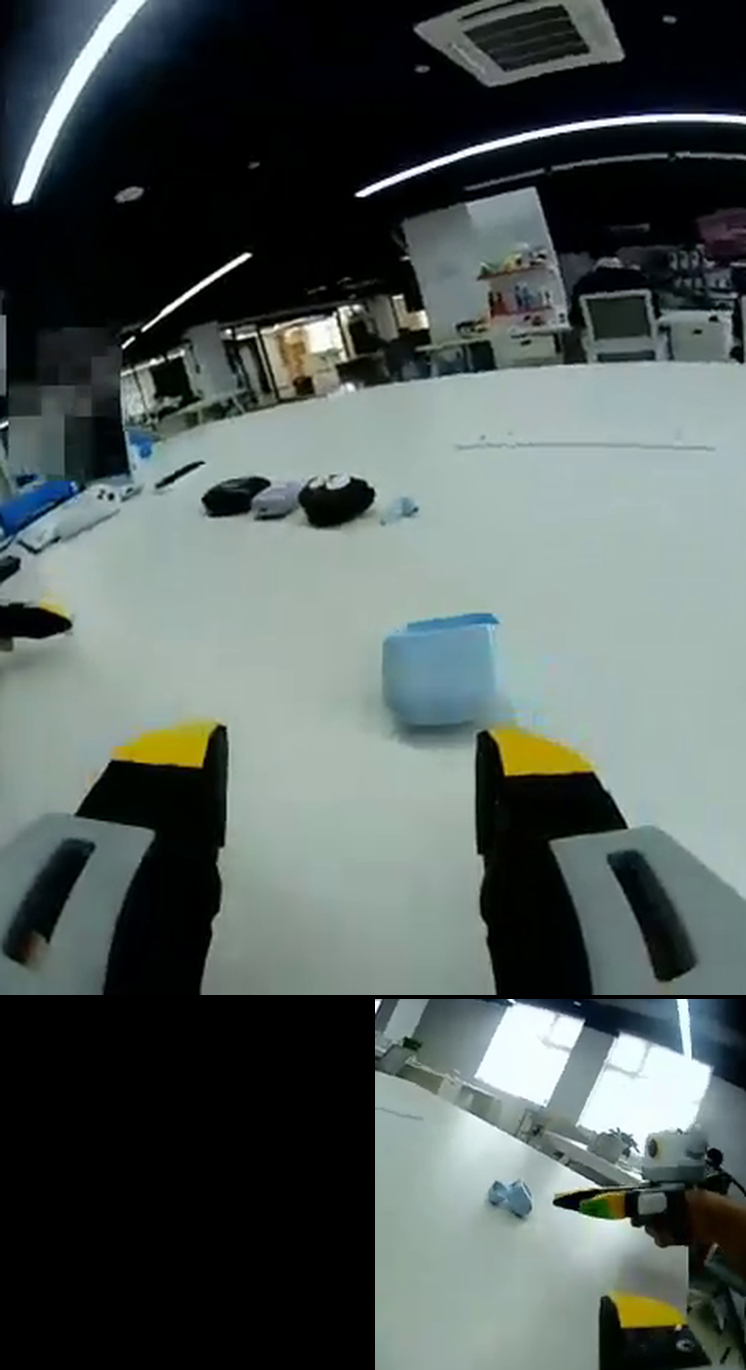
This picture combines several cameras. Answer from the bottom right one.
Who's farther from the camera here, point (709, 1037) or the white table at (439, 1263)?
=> Point (709, 1037).
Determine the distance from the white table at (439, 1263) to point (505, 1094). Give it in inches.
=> 214 inches.
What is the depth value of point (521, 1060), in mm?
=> 5376 millimetres.
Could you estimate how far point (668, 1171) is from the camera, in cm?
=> 37 centimetres.
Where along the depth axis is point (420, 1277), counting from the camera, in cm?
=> 18 centimetres.
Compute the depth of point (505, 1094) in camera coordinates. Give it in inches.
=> 210 inches.
